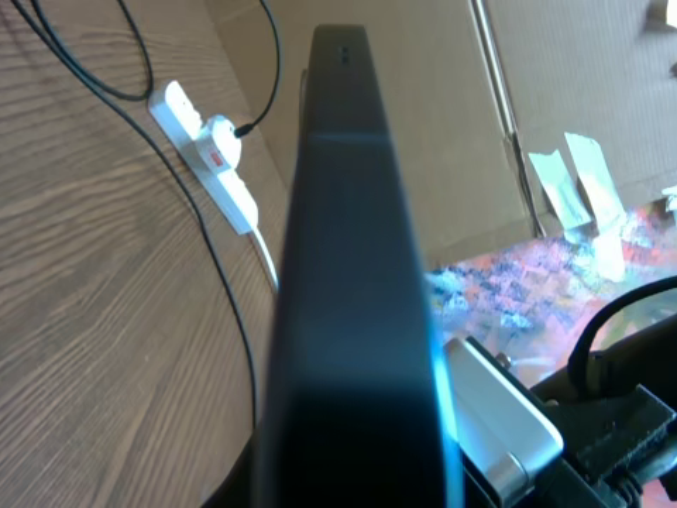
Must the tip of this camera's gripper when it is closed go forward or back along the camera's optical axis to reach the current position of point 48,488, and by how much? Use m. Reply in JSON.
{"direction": "back", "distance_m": 0.035}

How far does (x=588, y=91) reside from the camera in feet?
2.750

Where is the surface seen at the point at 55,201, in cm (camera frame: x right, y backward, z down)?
(-19.6, -30.5, -3.7)

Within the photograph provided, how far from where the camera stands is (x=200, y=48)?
0.696 meters

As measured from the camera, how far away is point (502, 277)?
0.986 meters

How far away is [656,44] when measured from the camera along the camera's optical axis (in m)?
0.812

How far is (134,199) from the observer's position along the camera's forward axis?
39.7 cm

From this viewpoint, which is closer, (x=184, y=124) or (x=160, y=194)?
(x=160, y=194)

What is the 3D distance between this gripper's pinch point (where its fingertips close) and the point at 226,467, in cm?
35.7

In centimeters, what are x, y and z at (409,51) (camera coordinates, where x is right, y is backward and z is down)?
(12.4, -81.6, -35.7)

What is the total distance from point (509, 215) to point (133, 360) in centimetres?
78.3

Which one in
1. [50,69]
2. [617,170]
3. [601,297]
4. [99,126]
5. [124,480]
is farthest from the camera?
[601,297]

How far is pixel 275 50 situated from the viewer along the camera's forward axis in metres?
0.825

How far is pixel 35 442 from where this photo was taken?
235mm

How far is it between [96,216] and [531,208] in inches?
31.76

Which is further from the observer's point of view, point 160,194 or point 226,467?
point 160,194

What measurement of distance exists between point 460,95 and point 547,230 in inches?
12.75

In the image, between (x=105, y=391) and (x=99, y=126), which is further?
(x=99, y=126)

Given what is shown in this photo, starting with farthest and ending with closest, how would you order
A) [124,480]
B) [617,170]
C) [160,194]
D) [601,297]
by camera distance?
[601,297] → [617,170] → [160,194] → [124,480]

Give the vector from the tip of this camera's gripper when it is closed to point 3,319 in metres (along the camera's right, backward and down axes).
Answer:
(-0.177, -0.144, 0.002)

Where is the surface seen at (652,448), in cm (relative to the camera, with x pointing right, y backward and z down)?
(11.0, -16.7, 6.8)

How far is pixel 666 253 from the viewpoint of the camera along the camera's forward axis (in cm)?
95.4

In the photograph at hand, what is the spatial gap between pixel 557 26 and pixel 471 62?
0.150m

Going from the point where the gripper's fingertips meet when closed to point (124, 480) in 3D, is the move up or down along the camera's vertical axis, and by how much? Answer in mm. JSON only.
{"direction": "down", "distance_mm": 112}

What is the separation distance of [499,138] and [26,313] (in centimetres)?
81.8

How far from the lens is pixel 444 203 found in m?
0.916

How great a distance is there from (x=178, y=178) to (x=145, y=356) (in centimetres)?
20.5
